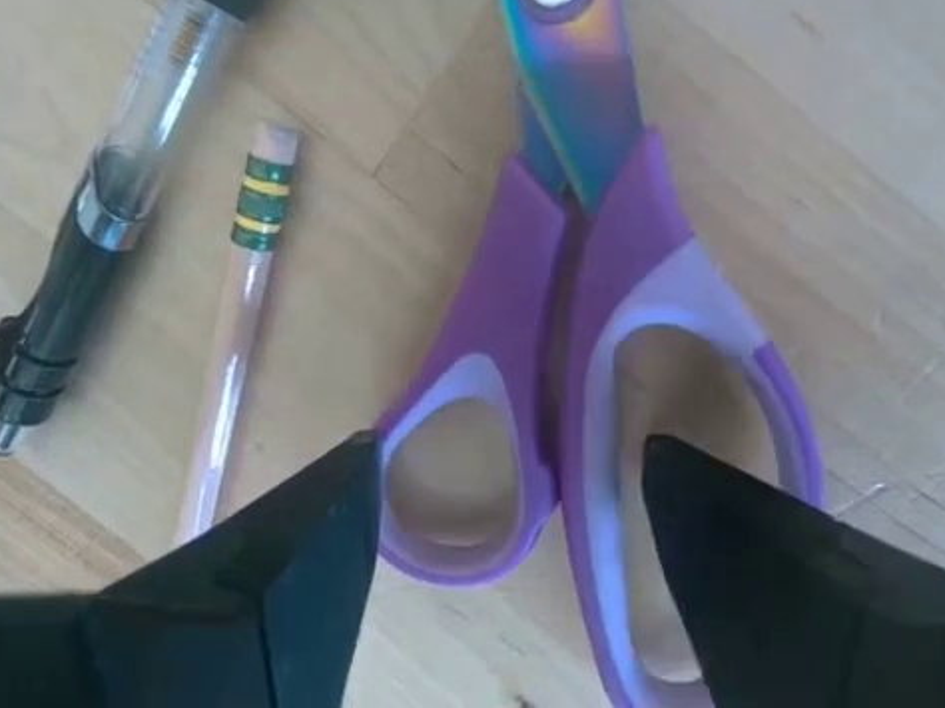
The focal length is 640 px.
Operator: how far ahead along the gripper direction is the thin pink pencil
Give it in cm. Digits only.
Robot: 0.6
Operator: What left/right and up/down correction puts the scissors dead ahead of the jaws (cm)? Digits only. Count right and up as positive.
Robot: (0.8, 4.9)
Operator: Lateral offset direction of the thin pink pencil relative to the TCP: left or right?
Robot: left
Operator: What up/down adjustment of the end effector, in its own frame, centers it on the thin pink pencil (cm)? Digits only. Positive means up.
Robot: 4.8
